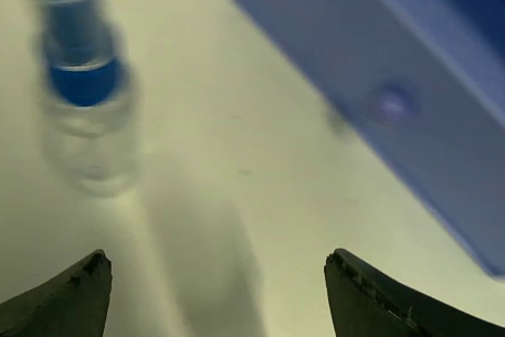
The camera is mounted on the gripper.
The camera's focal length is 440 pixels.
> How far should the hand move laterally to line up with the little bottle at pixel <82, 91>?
left: 3.7 centimeters
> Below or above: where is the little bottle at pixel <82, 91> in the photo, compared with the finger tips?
above
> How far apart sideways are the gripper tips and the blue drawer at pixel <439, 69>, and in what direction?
right: 9.0 centimeters
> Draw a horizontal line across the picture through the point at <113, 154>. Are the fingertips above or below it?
below
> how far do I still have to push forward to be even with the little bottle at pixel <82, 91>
1.9 centimeters
